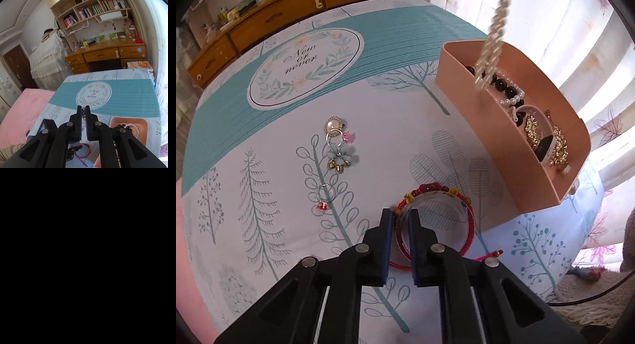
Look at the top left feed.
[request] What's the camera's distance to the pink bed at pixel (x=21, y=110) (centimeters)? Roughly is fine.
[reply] 92 cm
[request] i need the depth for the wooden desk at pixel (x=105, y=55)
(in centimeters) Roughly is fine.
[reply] 93 cm
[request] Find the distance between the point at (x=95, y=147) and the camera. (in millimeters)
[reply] 204 mm
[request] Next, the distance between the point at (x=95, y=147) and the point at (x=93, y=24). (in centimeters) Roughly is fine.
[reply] 160 cm
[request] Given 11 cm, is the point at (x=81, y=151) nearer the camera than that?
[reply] no
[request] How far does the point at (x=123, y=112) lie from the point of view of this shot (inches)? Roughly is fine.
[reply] 11 in
